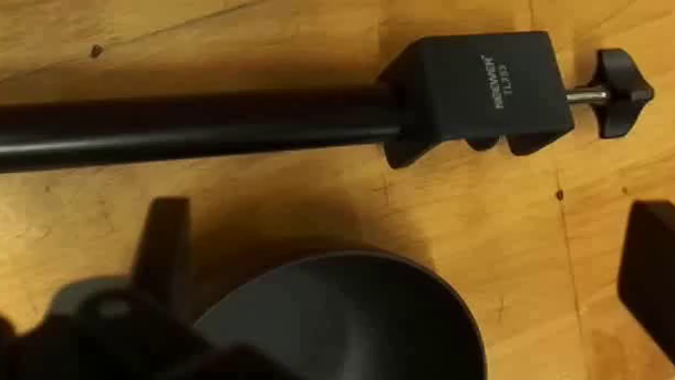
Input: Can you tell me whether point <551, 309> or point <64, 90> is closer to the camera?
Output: Weighing point <551, 309> against point <64, 90> for camera distance, the nearer is point <64, 90>.
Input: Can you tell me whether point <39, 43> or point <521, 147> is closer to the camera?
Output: Weighing point <39, 43> against point <521, 147> for camera distance, the nearer is point <39, 43>.
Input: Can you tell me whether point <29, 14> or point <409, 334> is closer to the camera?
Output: Weighing point <29, 14> against point <409, 334> for camera distance, the nearer is point <29, 14>.
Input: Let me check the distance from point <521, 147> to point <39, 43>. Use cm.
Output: The distance separating point <521, 147> and point <39, 43> is roughly 23.0 cm.
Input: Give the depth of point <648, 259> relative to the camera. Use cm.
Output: The depth at point <648, 259> is 15.8 cm.
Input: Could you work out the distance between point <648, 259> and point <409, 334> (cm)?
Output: A straight line from point <648, 259> to point <409, 334> would be 26.4 cm long.
